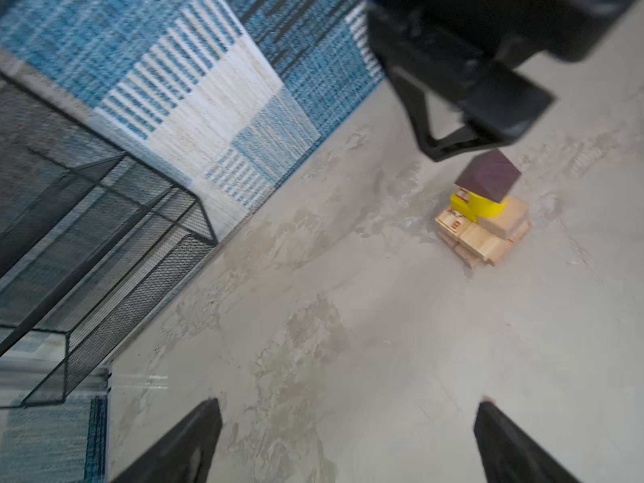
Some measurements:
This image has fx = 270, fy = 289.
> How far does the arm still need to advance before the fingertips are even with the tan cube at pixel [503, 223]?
14.6 cm
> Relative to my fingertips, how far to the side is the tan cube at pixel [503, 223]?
13.6 cm right
